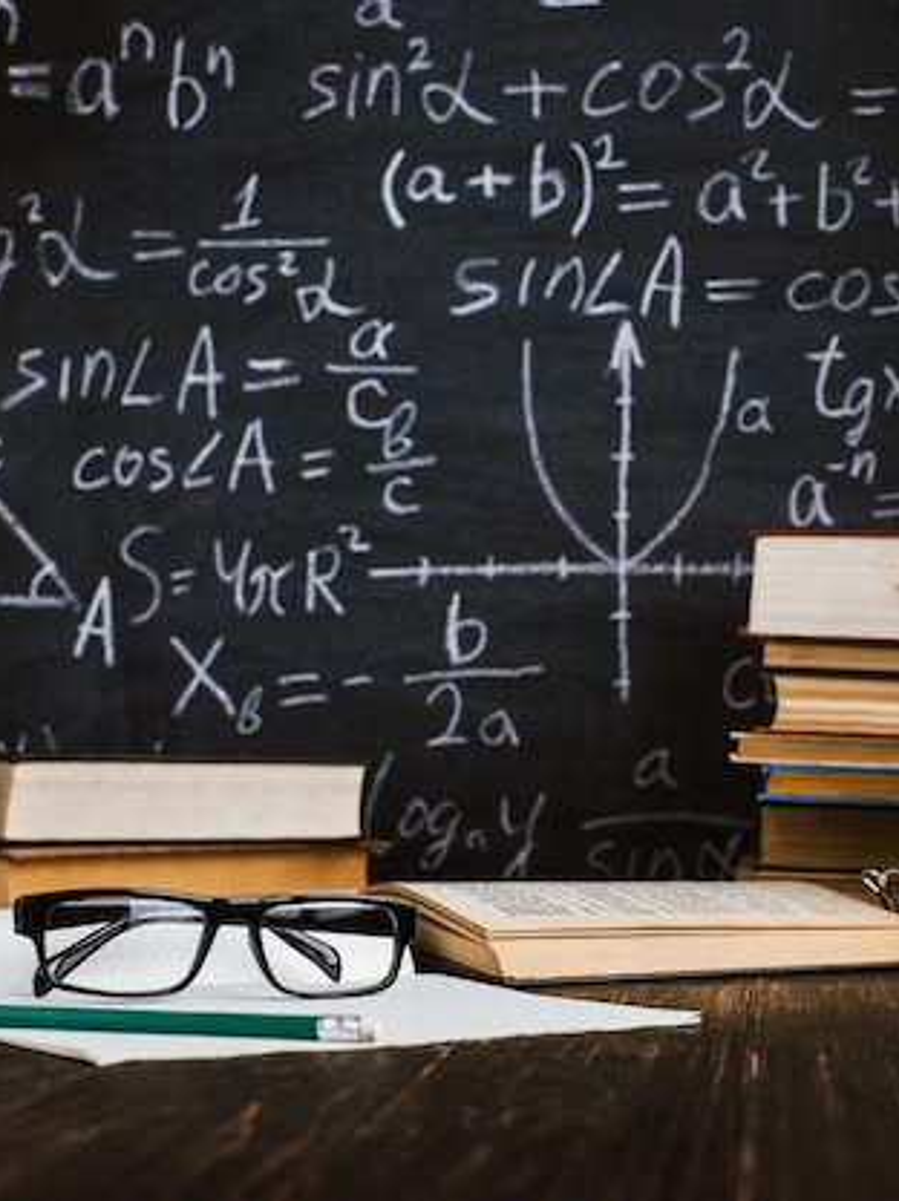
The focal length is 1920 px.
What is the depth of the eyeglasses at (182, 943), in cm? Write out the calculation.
Edges: (13, 928), (414, 928)
Real size: about 19.0 cm
Apparent size = 414 - 13 = 401 px
Depth = focal length * real size / apparent size = 1920 * 19.0 / 401 = 91.0 cm
